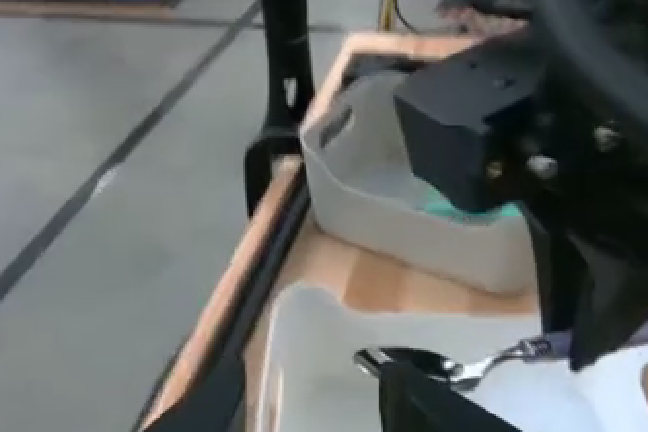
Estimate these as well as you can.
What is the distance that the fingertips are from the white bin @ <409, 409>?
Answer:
0.9 inches
